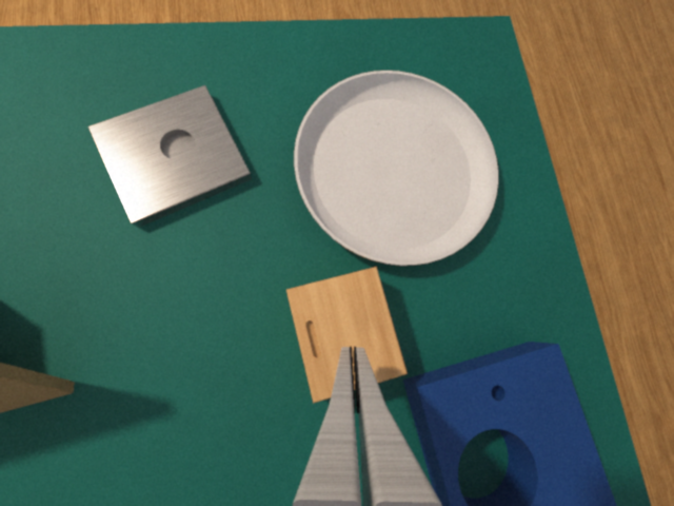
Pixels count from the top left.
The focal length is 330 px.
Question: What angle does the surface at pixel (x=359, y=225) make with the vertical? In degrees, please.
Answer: 90

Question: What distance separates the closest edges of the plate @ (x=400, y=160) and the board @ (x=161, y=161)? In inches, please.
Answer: 1.2

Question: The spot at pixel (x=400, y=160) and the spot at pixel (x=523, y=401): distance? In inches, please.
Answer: 6.7

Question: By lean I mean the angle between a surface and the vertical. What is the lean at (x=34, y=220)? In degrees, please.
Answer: 90

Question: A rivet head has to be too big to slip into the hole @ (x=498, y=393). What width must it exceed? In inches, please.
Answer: 0.3

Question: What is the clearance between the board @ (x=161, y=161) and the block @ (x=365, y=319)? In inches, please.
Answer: 3.2

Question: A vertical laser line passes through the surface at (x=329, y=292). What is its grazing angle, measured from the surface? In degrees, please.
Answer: 90

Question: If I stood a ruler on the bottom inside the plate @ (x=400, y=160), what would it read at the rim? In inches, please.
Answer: 0.5

